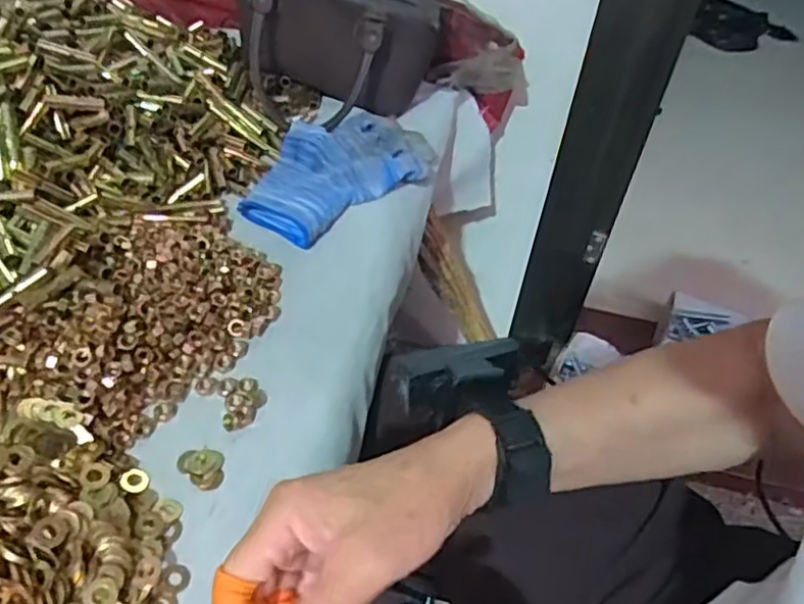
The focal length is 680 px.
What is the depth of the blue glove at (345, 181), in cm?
59.2
